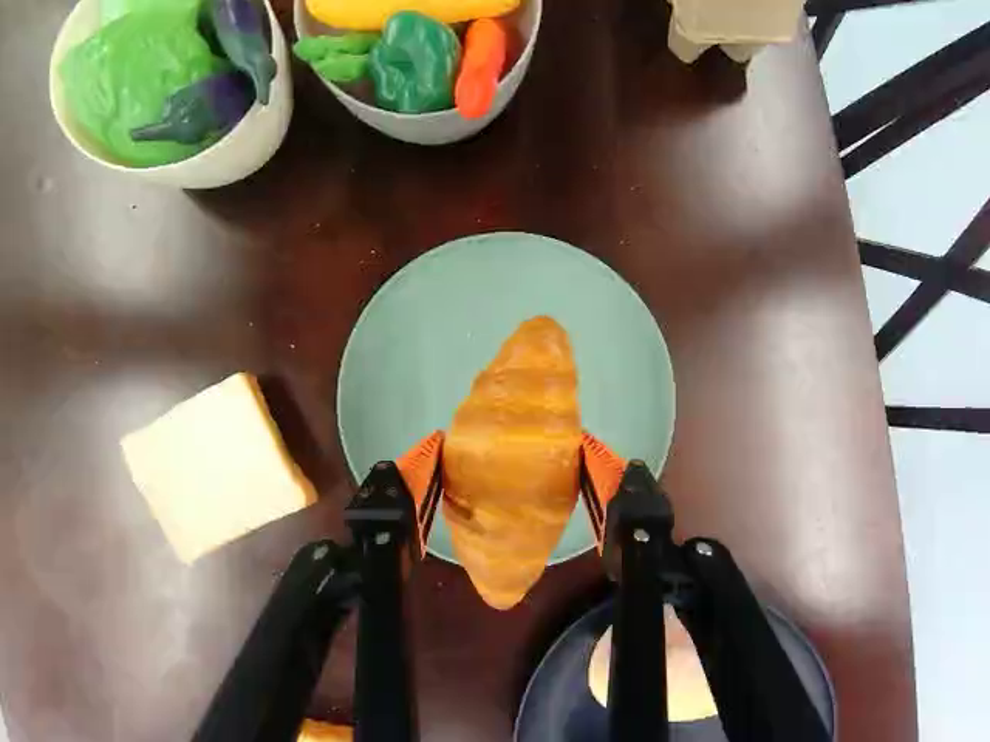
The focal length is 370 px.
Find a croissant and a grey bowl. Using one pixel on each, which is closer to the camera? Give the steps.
Croissant: at (514, 466), depth: about 15.1 cm
Grey bowl: at (418, 127), depth: about 25.0 cm
Comparison: 15.1 < 25.0
Closer to the camera: croissant
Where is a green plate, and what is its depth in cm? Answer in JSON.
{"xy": [621, 326], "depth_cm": 28.9}
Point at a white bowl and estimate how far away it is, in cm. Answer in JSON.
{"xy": [256, 156], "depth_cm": 26.7}
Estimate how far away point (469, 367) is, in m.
0.294
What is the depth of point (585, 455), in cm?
16.8
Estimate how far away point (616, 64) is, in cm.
30.4
